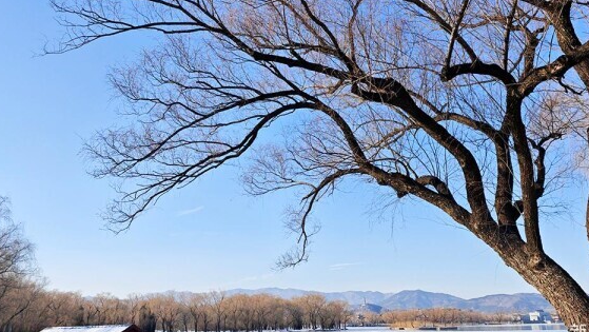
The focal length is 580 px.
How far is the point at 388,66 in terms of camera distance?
14.7 ft

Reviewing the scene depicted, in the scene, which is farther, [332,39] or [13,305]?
[13,305]

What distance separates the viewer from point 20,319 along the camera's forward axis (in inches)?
1982

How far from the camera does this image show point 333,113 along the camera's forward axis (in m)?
4.92

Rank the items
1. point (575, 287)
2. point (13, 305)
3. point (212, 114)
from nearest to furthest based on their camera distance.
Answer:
point (575, 287)
point (212, 114)
point (13, 305)

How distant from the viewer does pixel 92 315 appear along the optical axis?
65204 mm

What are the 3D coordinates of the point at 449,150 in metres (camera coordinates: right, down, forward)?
(1.23, -0.13, 4.61)

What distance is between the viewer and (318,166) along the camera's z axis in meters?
5.30

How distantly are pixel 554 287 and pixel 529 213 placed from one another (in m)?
0.54

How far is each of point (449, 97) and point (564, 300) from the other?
1.74 meters

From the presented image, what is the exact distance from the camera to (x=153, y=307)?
76.6 meters

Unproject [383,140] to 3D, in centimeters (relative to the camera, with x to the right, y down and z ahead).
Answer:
(78, -22, 507)

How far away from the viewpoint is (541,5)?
4.15 meters

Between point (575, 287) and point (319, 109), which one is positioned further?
point (319, 109)

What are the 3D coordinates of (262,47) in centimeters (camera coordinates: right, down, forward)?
(-25, -95, 462)

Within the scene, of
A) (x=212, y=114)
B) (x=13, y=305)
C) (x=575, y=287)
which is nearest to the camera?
(x=575, y=287)

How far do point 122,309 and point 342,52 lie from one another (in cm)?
7109

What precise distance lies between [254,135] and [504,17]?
7.29ft

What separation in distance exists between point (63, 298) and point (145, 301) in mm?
18548

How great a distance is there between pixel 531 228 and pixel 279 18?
2512 millimetres

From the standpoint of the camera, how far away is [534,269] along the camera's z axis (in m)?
4.14

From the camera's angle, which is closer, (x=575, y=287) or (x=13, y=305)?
(x=575, y=287)

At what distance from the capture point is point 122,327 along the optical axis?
27.2 m
